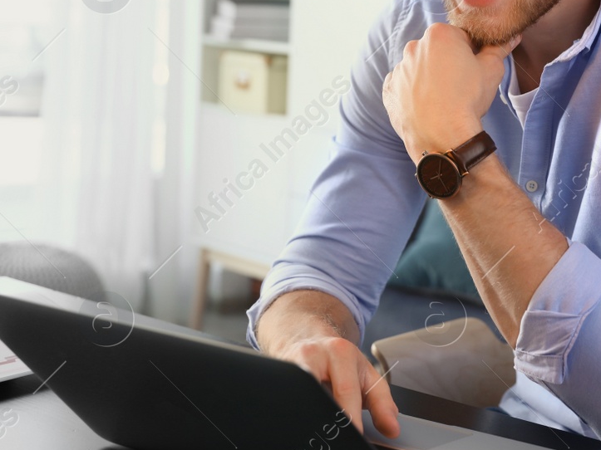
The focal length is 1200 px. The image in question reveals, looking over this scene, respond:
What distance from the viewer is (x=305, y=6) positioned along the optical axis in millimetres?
3992

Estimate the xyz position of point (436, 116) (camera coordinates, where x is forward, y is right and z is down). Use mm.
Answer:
(1326, 151, -121)

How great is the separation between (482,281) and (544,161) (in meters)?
0.33

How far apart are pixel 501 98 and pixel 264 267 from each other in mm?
2671

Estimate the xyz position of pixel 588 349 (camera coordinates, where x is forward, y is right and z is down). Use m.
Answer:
(1.15, 0.27, 0.12)

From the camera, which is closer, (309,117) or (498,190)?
(498,190)

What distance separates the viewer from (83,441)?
3.43ft

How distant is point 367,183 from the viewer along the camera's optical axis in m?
1.55

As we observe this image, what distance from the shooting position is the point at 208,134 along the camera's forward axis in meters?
4.52

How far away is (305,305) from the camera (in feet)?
4.57

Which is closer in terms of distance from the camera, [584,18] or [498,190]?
[498,190]

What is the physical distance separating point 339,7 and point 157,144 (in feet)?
3.95

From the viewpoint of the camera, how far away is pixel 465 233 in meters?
1.26

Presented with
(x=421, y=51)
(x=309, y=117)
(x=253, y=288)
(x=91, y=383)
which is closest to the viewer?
(x=91, y=383)

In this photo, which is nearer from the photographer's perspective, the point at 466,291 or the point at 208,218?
the point at 466,291

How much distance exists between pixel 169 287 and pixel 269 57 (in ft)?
3.38

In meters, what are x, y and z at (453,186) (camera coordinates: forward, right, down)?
(1.27, 0.16, -0.04)

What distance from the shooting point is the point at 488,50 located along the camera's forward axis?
1444 mm

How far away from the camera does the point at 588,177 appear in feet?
4.79

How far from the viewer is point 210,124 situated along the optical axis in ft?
14.8

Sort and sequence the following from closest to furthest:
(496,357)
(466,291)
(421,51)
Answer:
(421,51) → (496,357) → (466,291)

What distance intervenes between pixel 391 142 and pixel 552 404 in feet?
1.26

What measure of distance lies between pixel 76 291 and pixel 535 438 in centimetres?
250
